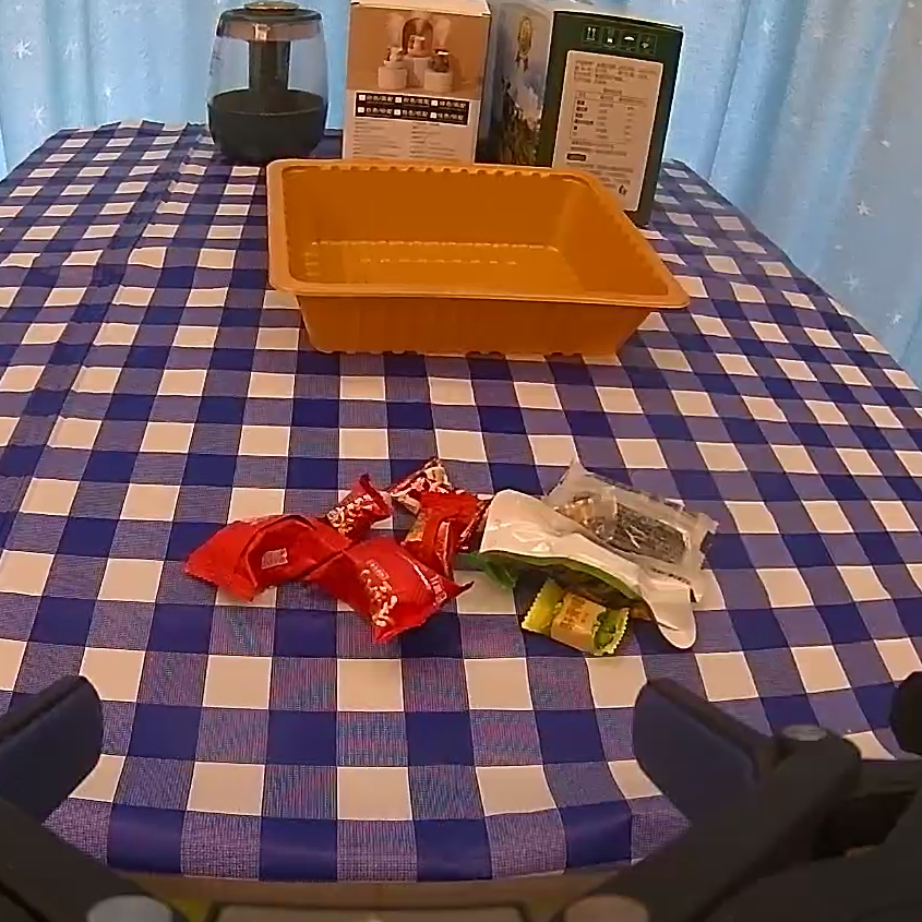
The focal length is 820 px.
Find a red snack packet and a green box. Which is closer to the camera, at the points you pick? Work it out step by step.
Red snack packet: at (381, 581), depth ≈ 34.9 cm
Green box: at (582, 79), depth ≈ 64.4 cm
Compare the depths: 34.9 < 64.4
Closer to the camera: red snack packet
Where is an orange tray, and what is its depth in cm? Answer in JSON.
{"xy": [399, 256], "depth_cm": 64.4}
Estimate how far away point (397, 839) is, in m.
0.287
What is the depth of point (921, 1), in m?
0.727
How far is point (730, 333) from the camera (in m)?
0.605
